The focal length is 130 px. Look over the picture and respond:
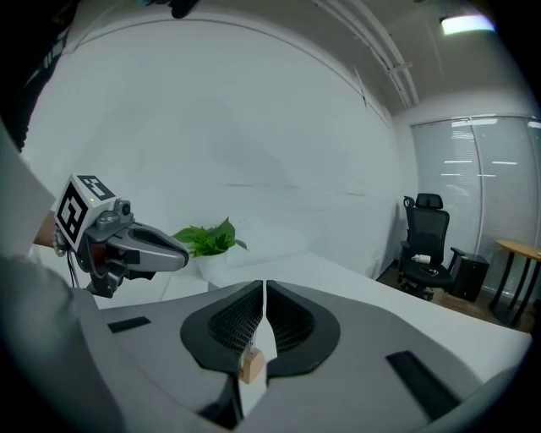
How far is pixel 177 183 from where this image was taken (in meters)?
0.363

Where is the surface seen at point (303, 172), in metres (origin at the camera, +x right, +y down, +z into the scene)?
(0.164, -0.202, 0.580)

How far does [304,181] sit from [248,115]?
0.383 metres

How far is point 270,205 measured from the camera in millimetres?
520

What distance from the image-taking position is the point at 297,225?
0.586 metres

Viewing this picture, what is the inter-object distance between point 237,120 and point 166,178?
336 mm

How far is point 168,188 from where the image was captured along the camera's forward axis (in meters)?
0.352

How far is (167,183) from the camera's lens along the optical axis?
34.9 centimetres

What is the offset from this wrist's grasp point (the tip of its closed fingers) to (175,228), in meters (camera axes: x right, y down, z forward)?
(-0.310, -0.007, 0.266)

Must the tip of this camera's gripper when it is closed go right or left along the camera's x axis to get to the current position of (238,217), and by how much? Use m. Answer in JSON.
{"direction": "left", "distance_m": 0.107}

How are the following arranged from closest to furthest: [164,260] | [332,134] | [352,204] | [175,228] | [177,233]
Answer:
[164,260]
[177,233]
[175,228]
[332,134]
[352,204]

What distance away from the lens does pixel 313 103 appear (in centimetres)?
57.8

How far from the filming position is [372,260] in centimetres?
106.8

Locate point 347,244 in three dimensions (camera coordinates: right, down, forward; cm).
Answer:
(54.8, 20.7, 80.1)

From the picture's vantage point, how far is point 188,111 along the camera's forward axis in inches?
13.46

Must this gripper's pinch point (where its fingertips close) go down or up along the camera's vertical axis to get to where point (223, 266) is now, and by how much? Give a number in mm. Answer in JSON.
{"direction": "down", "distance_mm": 126}

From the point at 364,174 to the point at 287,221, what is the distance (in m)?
0.808

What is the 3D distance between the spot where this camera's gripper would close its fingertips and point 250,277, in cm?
34.3

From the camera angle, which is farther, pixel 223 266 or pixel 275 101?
pixel 275 101

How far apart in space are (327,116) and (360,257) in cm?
109.5

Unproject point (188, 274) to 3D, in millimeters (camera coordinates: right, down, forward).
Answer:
(-286, 210, 386)

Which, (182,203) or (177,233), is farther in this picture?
(182,203)

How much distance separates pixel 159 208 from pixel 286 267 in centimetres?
50.1

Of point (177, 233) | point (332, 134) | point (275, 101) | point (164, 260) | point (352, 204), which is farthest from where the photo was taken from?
point (352, 204)

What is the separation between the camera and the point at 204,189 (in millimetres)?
405

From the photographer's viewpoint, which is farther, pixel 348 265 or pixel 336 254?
pixel 348 265

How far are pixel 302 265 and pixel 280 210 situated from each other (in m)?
0.246
